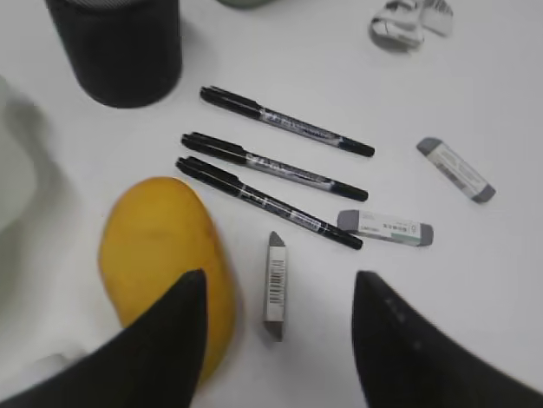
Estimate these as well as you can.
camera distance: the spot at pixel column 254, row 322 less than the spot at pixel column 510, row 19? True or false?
true
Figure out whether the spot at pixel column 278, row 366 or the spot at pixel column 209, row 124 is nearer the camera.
the spot at pixel column 278, row 366
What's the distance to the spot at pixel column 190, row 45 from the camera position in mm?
331 mm
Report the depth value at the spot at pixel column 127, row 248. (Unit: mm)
226 mm
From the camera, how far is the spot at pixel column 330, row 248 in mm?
289 mm
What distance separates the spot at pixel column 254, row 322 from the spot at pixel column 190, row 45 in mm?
214 mm
